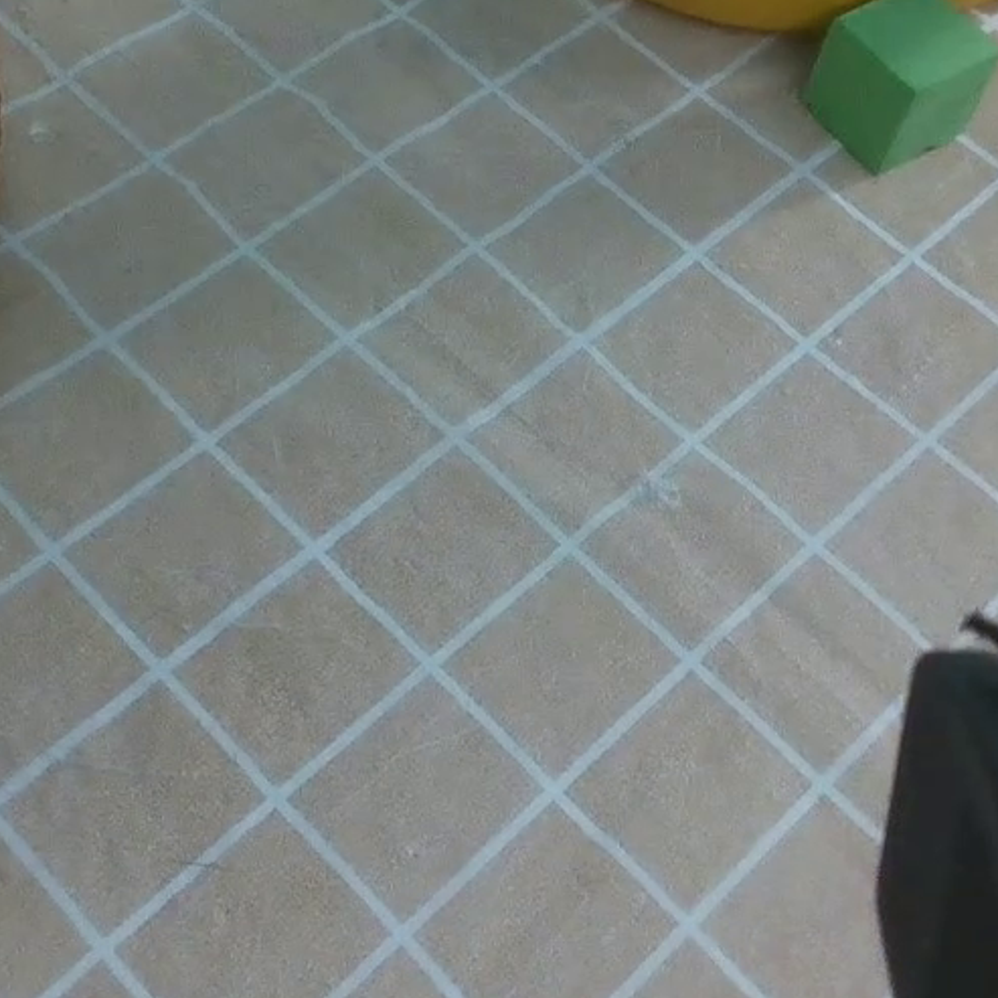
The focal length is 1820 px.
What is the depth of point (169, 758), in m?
0.412
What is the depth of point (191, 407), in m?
0.471
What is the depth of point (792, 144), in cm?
55.3
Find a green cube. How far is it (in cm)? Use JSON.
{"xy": [901, 71], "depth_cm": 52.0}
